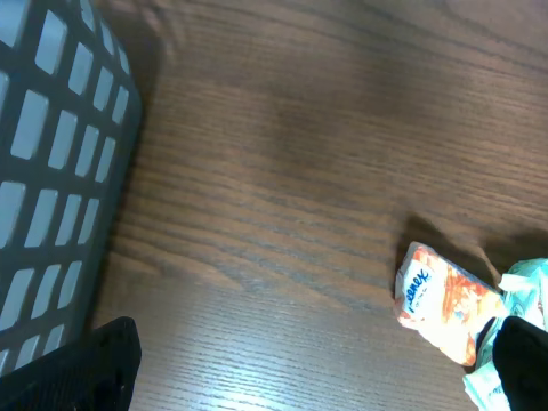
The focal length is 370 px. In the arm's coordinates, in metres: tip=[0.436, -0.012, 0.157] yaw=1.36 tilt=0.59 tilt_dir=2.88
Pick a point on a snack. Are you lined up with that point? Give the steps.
Snack: pixel (448, 304)
Going straight down, the gripper lands at: (305, 286)
Gap right in the image ≈ 0.083 m
Gap up in the image ≈ -0.007 m
Image right, in the arm's axes = (cos(yaw), sin(yaw)) = (cos(1.36), sin(1.36)) = (0.209, 0.978)
Image up, in the arm's axes = (-sin(yaw), cos(yaw)) = (-0.978, 0.209)
Move = gap right × image right + gap up × image up = 0.083 × (0.209, 0.978) + (-0.007) × (-0.978, 0.209) = (0.024, 0.080) m
New position = tip + move = (0.436, -0.012) + (0.024, 0.080) = (0.460, 0.068) m
Distance to move = √(0.024² + 0.080²) = 0.084 m
Lined up (within 0.02 m)? 0.084 ≥ 0.02, so no
